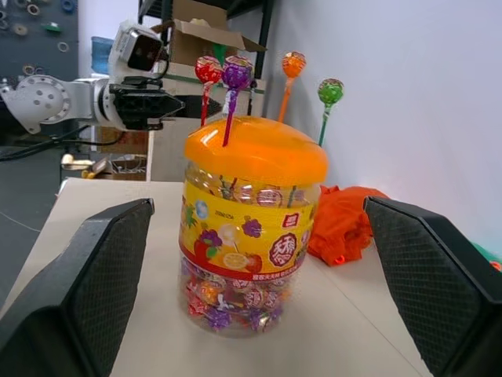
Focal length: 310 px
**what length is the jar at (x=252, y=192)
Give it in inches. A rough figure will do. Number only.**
9

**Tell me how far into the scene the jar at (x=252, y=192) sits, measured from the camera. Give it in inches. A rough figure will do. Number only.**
11

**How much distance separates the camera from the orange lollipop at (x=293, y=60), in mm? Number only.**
363

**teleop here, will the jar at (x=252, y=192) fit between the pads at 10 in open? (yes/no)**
Yes.

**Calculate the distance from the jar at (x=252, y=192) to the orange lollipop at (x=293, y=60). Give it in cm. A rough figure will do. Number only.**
18

